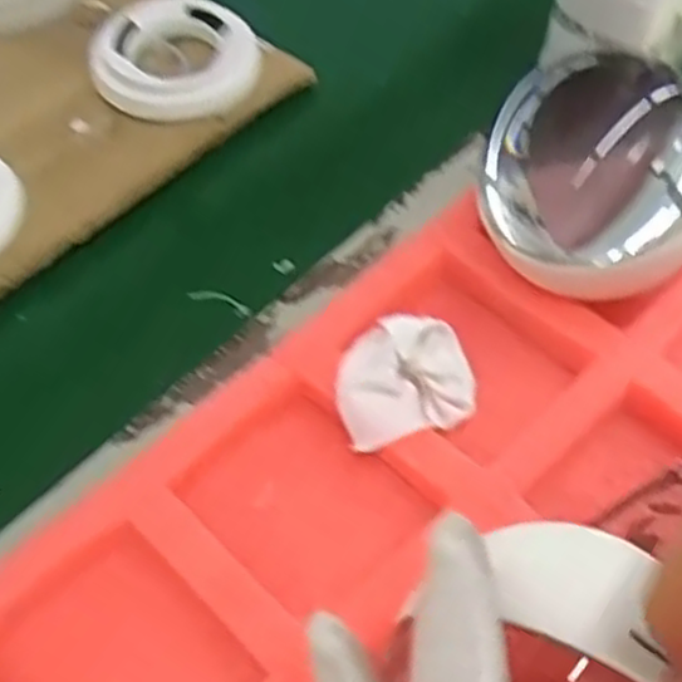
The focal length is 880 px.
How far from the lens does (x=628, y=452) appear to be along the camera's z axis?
0.903 feet

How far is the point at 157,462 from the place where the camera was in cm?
27.0

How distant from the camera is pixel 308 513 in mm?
267

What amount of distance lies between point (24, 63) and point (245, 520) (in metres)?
0.261

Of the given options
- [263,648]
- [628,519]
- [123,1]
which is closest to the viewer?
[263,648]

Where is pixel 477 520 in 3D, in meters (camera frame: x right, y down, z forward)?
(0.039, 0.052, 0.250)

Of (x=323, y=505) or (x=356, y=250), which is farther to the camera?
(x=356, y=250)

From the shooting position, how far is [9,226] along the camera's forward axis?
0.359 metres

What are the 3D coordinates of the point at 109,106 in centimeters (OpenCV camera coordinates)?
(-9.9, -10.1, 39.6)

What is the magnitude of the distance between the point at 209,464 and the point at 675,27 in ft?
0.863

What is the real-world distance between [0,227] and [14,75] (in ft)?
0.307

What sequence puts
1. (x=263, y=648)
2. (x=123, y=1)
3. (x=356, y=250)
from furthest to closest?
(x=123, y=1)
(x=356, y=250)
(x=263, y=648)

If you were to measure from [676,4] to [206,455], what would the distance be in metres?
0.260

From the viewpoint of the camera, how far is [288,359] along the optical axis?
28.7 centimetres

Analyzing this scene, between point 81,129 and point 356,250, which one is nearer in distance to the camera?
point 356,250

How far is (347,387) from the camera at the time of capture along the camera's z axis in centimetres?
27.3

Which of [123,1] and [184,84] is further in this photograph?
[123,1]

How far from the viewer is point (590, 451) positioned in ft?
0.904

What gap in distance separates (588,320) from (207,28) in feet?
0.758

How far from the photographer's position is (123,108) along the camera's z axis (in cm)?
39.4

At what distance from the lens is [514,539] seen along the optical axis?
0.662ft

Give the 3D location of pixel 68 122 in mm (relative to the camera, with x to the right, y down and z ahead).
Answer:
(-117, -93, 394)

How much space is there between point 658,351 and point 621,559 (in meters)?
0.102
